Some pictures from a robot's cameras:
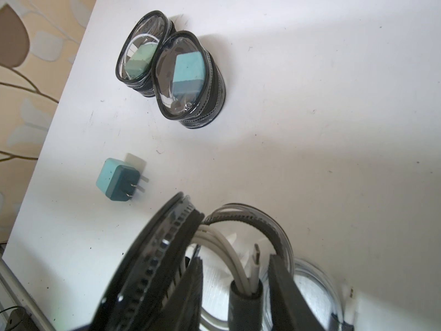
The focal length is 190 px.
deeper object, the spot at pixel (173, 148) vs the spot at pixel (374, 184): the spot at pixel (173, 148)
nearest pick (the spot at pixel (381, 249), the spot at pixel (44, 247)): the spot at pixel (381, 249)
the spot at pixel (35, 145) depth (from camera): 47.2 cm
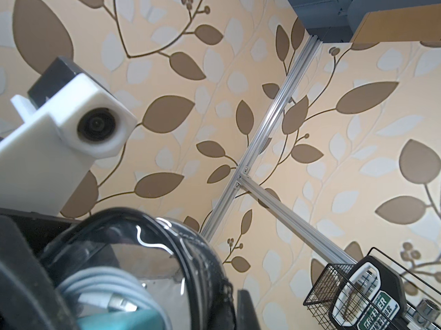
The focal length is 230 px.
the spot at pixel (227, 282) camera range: 9.7 cm
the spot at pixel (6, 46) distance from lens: 46.7 cm
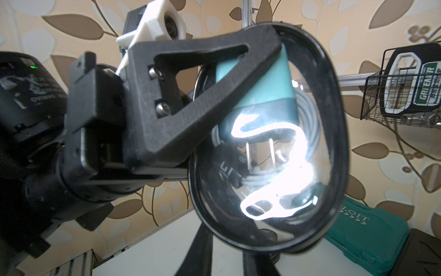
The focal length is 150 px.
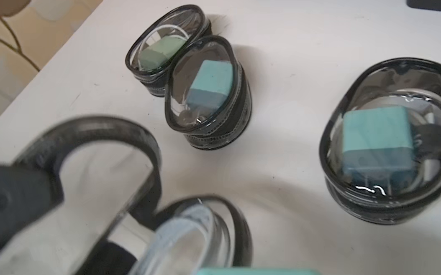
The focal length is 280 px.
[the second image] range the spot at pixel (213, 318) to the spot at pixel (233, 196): 77.3 cm
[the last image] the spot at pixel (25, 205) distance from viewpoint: 13.8 cm
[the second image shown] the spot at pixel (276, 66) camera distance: 78.2 cm
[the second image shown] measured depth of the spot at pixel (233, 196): 84.4 cm
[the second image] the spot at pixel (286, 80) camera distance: 81.8 cm
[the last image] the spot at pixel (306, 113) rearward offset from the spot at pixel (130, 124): 7.9 cm
